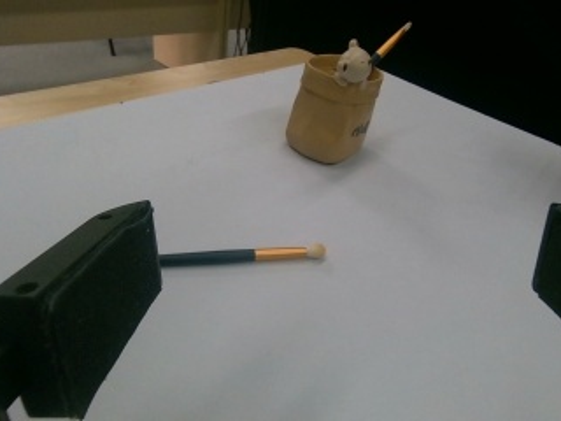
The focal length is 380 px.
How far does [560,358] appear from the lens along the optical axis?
219 millimetres

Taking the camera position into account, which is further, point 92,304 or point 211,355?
point 211,355

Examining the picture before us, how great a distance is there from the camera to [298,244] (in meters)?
0.265

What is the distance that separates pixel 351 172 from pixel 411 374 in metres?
0.194

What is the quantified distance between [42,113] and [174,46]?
195.5 cm

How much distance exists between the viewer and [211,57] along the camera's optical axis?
6.323 ft

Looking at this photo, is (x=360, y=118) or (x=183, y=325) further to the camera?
(x=360, y=118)

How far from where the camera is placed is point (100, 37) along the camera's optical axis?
59.72 inches

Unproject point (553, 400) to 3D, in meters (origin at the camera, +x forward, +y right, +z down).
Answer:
(0.197, 0.150, 0.105)

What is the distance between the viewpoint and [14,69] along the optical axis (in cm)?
197.5

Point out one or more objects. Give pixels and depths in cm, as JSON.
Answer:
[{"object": "brush", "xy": [242, 255], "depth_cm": 24.1}]

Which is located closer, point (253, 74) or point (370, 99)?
point (370, 99)

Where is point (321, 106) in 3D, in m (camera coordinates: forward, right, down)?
(0.322, 0.036, -0.089)

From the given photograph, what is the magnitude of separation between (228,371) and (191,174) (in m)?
0.168

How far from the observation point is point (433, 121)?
47.0cm

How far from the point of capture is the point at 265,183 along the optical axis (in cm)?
31.6

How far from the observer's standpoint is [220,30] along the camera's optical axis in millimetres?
1833

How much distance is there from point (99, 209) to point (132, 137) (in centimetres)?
9.7
